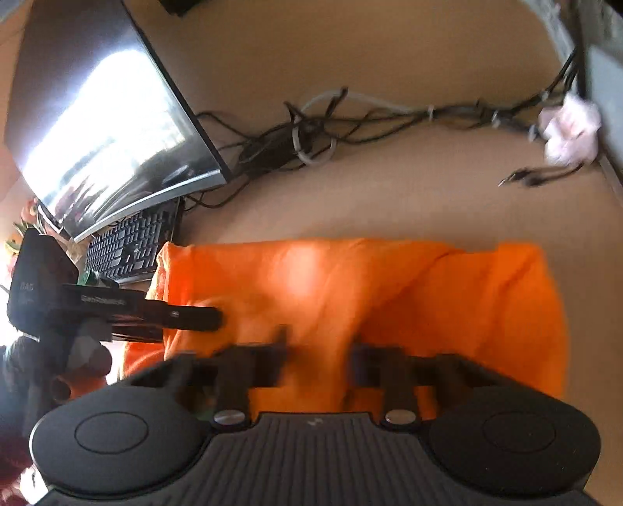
The camera is separated from the point at (x=338, y=24) by 26 cm.
The point at (x=419, y=81) is more remote from the camera than the point at (x=555, y=215) by 11 cm.
The estimated depth of the point at (x=389, y=150) from the camera is 33 cm.
The depth of the point at (x=497, y=180) is 23 cm.
Measured from the camera, the point at (x=388, y=413) is 6 cm away.
The distance from the camera to the point at (x=302, y=37) is 28 cm.
The distance from the point at (x=302, y=37) to the point at (x=497, y=180) is 29 cm.
